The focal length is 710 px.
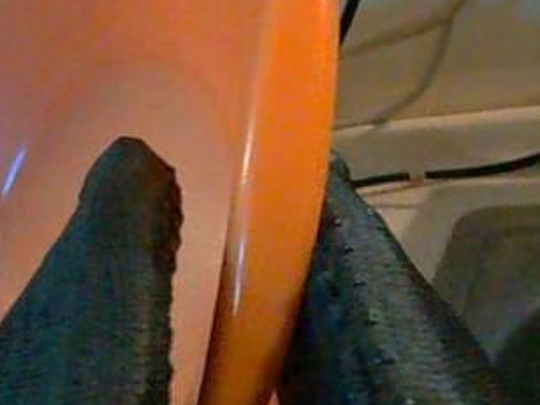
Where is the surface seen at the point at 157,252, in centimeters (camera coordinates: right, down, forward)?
(-1.1, 0.5, 7.1)

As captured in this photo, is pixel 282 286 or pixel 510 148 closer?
pixel 282 286

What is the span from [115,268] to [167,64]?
9.6 cm

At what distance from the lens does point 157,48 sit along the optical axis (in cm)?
15.7

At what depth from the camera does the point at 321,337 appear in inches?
2.66

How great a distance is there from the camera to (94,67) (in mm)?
179

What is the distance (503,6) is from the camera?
418 millimetres

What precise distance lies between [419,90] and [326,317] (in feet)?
1.357

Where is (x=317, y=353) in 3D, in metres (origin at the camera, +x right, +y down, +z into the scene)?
(0.004, 0.014, 0.068)

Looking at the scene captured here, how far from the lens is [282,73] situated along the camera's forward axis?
6.9cm

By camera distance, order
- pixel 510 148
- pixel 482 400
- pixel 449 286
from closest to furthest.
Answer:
pixel 482 400 < pixel 449 286 < pixel 510 148

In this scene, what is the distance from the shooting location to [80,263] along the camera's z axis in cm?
6.7

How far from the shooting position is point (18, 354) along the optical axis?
0.062 m

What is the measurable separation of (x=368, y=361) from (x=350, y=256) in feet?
0.036

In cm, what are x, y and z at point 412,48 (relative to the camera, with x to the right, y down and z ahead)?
(8.9, -9.8, 45.1)

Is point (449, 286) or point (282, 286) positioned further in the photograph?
point (449, 286)

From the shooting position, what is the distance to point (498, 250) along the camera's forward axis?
1.250ft

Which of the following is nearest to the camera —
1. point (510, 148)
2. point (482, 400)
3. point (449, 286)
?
point (482, 400)

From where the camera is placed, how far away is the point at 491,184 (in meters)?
0.446

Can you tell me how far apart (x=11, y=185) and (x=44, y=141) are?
0.066 ft

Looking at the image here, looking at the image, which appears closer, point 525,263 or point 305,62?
point 305,62

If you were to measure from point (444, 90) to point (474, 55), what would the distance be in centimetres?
3.0
